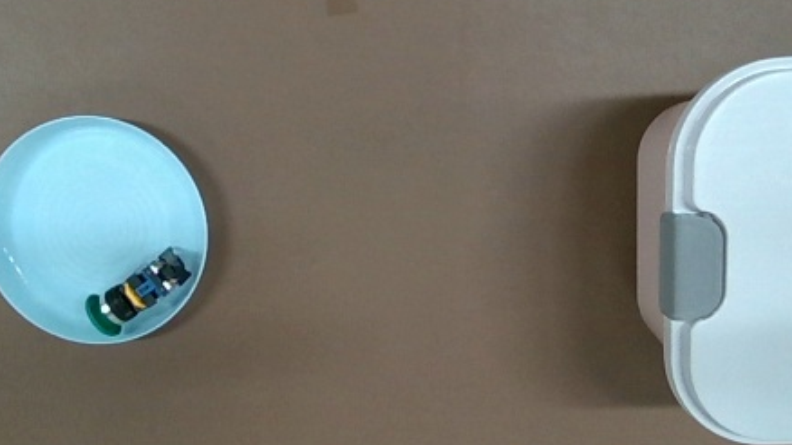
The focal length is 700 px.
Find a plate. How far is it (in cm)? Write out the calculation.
Position in the image: (85, 199)
Edge pixels: (93, 116), (93, 342)
Apparent span = 342 - 116 = 226 px
Real span ~ 18.4 cm
Distance = focal length * real span / apparent span = 700 * 18.4 / 226 = 57.0 cm
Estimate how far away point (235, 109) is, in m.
0.560
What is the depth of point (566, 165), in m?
0.561
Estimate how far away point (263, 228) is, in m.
0.574
